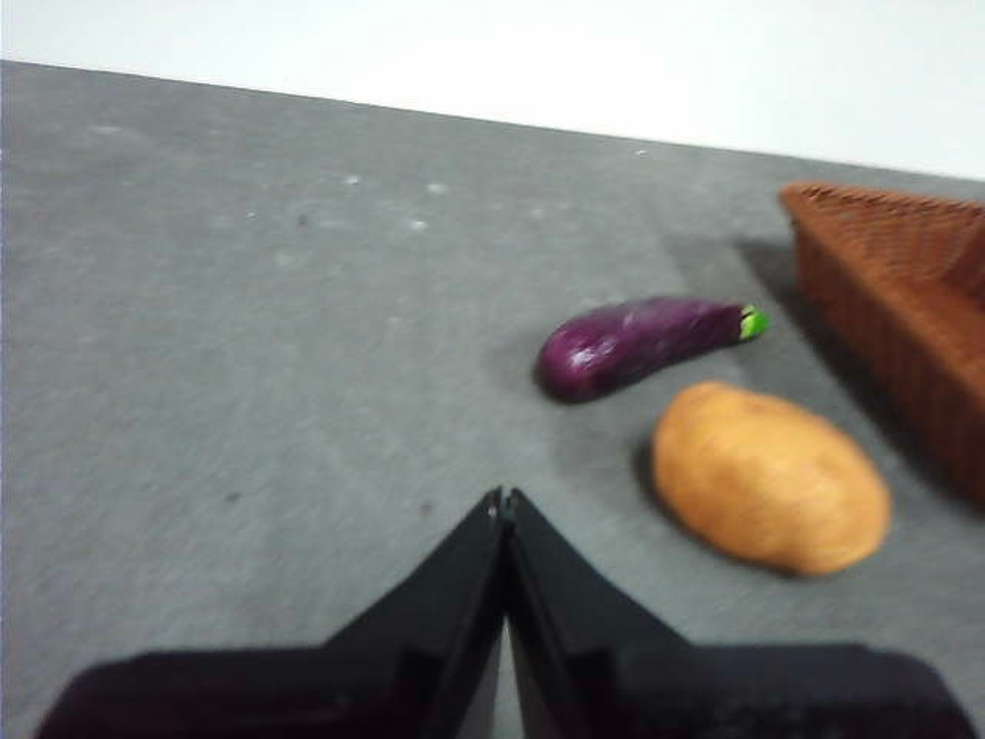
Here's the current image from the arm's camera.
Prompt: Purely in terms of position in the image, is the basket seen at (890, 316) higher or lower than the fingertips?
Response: Higher.

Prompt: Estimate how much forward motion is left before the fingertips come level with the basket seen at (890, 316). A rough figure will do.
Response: 234 mm.

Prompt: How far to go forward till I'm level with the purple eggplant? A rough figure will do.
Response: 204 mm.

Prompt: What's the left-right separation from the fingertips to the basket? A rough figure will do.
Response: 199 mm right.

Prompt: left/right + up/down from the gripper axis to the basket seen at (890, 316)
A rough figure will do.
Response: 199 mm right; 29 mm down.

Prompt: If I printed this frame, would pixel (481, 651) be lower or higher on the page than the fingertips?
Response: Lower.

